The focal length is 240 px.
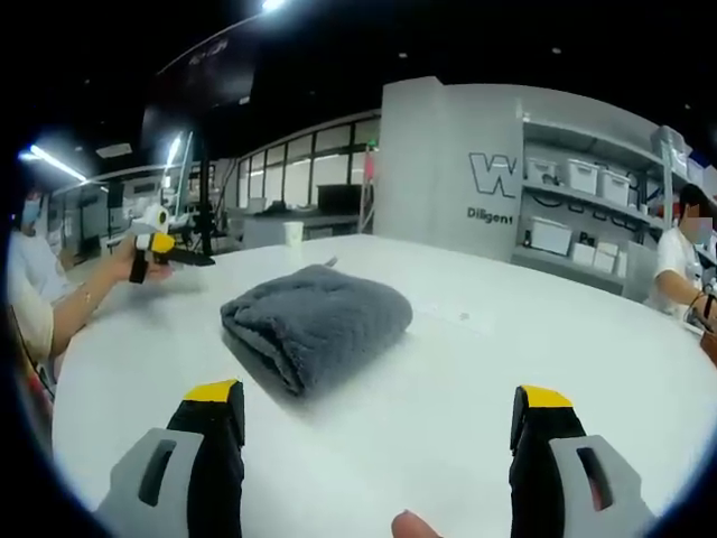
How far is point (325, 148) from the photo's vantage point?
3.89 metres

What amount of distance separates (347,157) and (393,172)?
4.849 ft

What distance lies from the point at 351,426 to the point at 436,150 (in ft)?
9.05

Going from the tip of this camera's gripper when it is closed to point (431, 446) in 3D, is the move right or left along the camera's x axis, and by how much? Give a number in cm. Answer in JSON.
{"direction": "right", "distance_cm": 3.5}

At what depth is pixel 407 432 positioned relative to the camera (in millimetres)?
161

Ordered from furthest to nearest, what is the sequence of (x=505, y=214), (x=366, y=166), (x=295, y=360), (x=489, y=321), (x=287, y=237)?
(x=366, y=166) > (x=505, y=214) > (x=287, y=237) > (x=489, y=321) > (x=295, y=360)

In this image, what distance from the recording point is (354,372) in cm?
23.1

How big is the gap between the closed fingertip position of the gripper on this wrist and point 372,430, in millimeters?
73

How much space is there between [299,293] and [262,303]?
0.05m

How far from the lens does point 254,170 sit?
529.2 cm

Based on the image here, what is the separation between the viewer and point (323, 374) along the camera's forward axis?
17.8cm

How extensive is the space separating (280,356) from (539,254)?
2.05 m

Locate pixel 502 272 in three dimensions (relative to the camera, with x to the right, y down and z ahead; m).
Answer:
(0.419, -0.021, 0.677)

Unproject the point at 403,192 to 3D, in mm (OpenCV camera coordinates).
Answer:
(382, -1017, 2622)

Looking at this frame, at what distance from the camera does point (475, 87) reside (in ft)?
6.04

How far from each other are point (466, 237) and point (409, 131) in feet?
4.61

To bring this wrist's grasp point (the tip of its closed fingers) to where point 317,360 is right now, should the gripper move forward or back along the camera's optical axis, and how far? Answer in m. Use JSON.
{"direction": "forward", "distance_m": 0.048}

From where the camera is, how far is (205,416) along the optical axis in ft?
0.20

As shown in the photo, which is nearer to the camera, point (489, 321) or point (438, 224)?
point (489, 321)

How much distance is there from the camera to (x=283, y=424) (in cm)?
15.6

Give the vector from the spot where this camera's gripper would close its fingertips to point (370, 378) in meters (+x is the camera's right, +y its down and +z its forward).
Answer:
(-0.012, 0.044, 0.097)

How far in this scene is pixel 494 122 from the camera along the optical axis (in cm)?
189.3

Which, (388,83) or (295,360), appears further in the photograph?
(388,83)

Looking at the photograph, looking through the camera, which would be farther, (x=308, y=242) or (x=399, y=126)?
(x=399, y=126)

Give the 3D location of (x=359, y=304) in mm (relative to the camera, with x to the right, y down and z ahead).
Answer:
(-13, 26, 250)

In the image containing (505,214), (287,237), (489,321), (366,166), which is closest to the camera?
(489,321)

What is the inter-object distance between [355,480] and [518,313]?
15.80 inches
